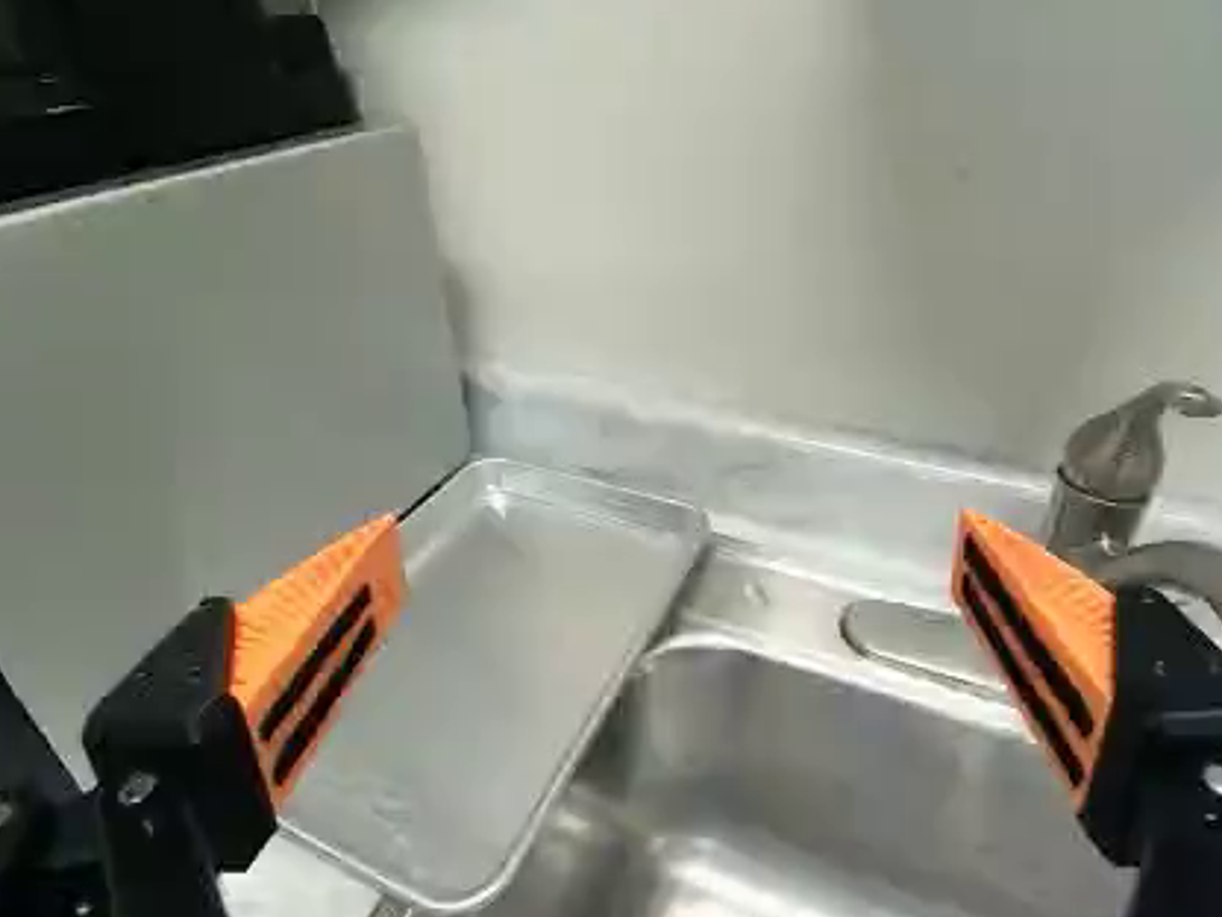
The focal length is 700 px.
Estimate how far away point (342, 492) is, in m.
0.495
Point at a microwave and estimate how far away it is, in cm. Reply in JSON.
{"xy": [180, 415], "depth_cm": 37.0}
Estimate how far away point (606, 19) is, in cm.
48.4
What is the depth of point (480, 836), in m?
0.365
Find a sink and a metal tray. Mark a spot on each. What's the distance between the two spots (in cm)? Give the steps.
Sink: at (853, 830), depth ≈ 48.2 cm
Metal tray: at (515, 668), depth ≈ 46.2 cm
Gap in the image plane ≈ 26.0 cm
Depth gap = 48.2 - 46.2 = 2.0 cm
Distance = √(gap in the image plane² + depth gap²) = √(26.0² + 2.0²) = 26.1 cm
